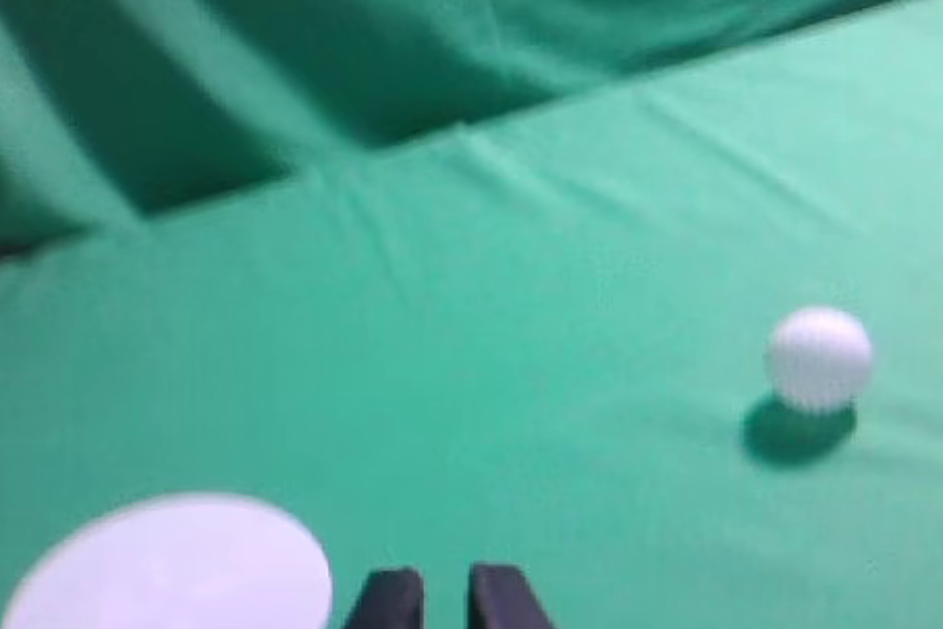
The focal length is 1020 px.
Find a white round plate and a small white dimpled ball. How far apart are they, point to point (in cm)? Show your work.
White round plate: pixel (177, 609), depth ≈ 37.8 cm
Small white dimpled ball: pixel (819, 349), depth ≈ 38.7 cm
Difference in the image plane ≈ 25.9 cm
Depth difference = 38.7 - 37.8 = 0.9 cm
Total distance = √(difference in the image plane² + depth difference²) = √(25.9² + 0.9²) = 25.9 cm
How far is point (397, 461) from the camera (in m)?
0.43
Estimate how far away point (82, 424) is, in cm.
50.7
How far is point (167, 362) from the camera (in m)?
0.54
